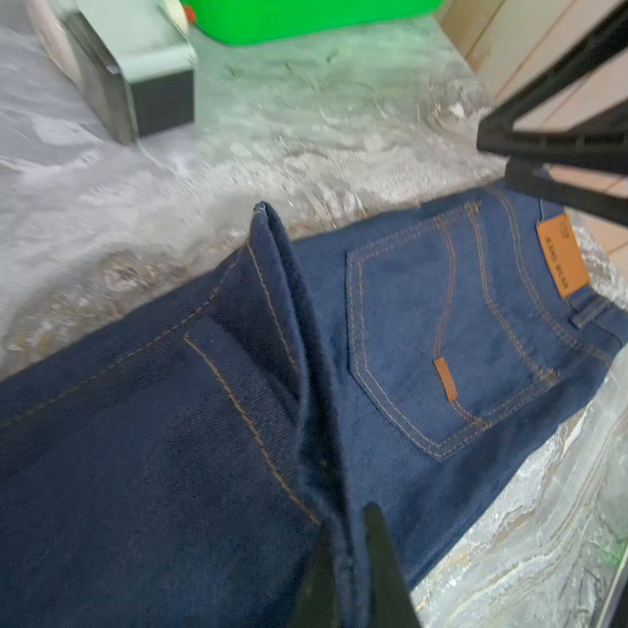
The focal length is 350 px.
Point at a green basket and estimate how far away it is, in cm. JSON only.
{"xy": [240, 22], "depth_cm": 26.2}
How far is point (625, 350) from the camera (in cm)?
37.4
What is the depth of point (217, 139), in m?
0.27
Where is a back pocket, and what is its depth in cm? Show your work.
Location: (450, 367)
Edge pixels: (404, 229), (486, 429)
Size in pixels = √((486 − 404)² + (429 − 229)²) = 216 px
Physical size ≈ 15.2 cm
Distance = focal length × physical size / size in pixels = 350 × 15.2 / 216 = 24.6 cm
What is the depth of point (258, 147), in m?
0.28
